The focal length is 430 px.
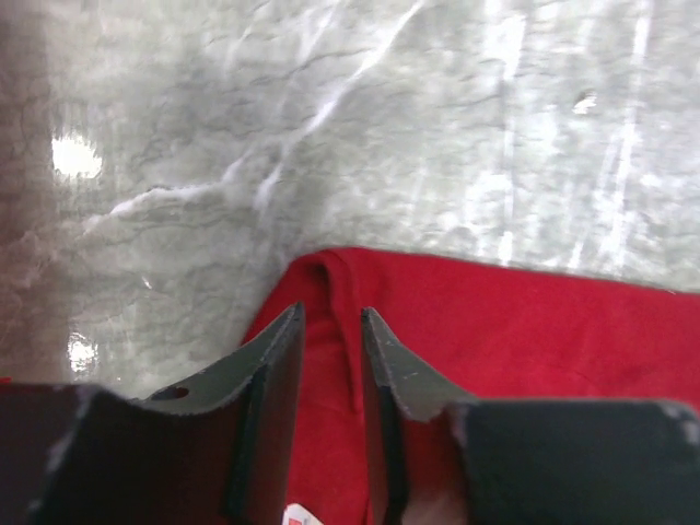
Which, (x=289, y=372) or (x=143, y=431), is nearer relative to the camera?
(x=143, y=431)

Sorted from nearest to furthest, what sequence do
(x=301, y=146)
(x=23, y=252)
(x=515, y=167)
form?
(x=23, y=252)
(x=301, y=146)
(x=515, y=167)

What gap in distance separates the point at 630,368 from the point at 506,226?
0.590 feet

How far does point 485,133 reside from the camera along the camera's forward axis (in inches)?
8.64

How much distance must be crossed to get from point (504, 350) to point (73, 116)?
0.777 ft

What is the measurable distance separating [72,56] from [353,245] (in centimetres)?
12.8

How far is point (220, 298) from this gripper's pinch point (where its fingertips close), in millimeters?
58

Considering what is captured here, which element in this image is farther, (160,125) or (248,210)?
(248,210)

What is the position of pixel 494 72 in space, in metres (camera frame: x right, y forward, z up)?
(0.073, 0.213, 0.097)

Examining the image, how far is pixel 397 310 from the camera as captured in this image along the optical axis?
0.218 meters

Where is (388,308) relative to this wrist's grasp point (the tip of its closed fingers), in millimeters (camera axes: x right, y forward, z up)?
(26, 66, -4)

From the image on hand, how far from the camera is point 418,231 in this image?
21.6 cm

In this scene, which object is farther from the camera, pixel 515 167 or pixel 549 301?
pixel 549 301

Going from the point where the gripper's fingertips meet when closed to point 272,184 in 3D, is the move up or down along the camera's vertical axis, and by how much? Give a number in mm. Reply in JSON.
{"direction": "up", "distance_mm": 52}

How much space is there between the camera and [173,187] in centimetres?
16.3

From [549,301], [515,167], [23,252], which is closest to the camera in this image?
[23,252]

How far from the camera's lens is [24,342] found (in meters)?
0.154

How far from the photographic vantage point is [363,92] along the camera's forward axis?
0.612 feet

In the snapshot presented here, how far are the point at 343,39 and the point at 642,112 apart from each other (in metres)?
0.207

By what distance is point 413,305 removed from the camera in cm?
22.1

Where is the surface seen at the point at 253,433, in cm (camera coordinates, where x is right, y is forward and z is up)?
(-1.7, 7.6, -3.0)

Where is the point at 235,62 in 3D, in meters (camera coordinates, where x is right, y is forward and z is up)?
(-0.043, 0.162, 0.077)

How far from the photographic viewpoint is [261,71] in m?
0.167

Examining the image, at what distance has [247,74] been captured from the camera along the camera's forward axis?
0.541 ft

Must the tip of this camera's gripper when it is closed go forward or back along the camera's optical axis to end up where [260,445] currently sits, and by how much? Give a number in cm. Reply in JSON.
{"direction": "back", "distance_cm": 6.7}

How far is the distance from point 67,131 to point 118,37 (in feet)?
0.120

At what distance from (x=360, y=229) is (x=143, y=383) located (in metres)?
0.115
